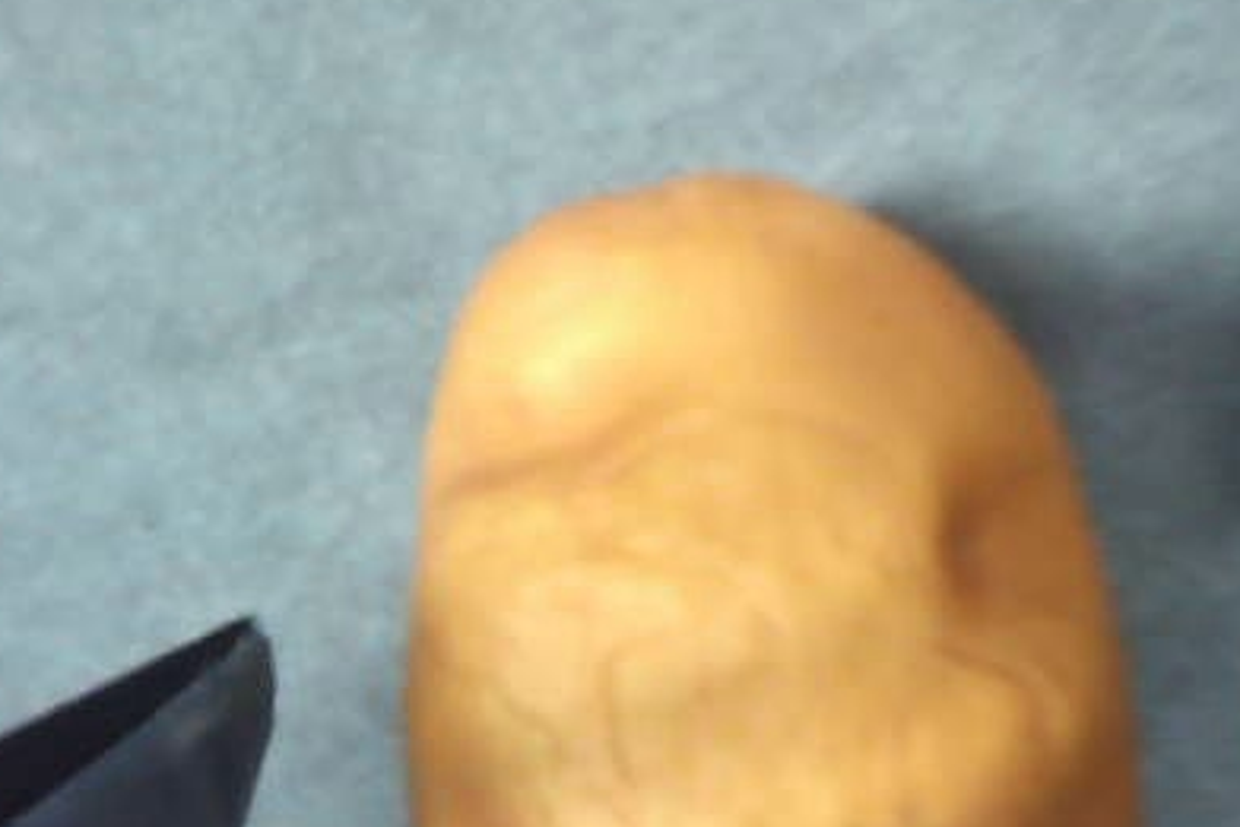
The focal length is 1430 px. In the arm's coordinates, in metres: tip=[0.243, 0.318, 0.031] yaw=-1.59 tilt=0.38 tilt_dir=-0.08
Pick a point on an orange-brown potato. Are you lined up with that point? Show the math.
Orange-brown potato: pixel (765, 638)
Going straight down, the gripper lands at: (788, 654)
Gap right in the picture: about -0.003 m
Gap up in the picture: about 0.009 m
Picture right, in the arm's axes = (cos(yaw), sin(yaw)) = (cos(-1.59), sin(-1.59)) = (-0.019, -1.000)
Picture up, in the arm's axes = (-sin(yaw), cos(yaw)) = (1.000, -0.019)
Move = gap right * picture right + gap up * picture up = -0.003 * (-0.019, -1.000) + 0.009 * (1.000, -0.019) = (0.009, 0.003) m
New position = tip + move = (0.243, 0.318) + (0.009, 0.003) = (0.252, 0.321) m
Length of the move = sqrt(0.009^2 + 0.003^2) = 0.009 m
Lined up (within 0.02 m)? 0.009 < 0.02, so yes
